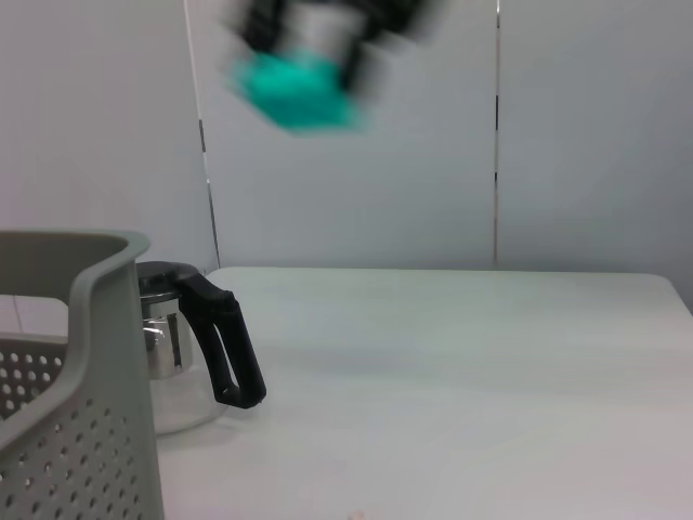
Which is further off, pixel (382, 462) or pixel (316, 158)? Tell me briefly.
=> That's pixel (316, 158).
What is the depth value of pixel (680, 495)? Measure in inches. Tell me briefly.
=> 16 in from the camera.
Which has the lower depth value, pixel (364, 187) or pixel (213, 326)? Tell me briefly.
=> Going with pixel (213, 326).
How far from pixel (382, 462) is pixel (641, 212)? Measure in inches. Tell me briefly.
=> It comes to 20 in.
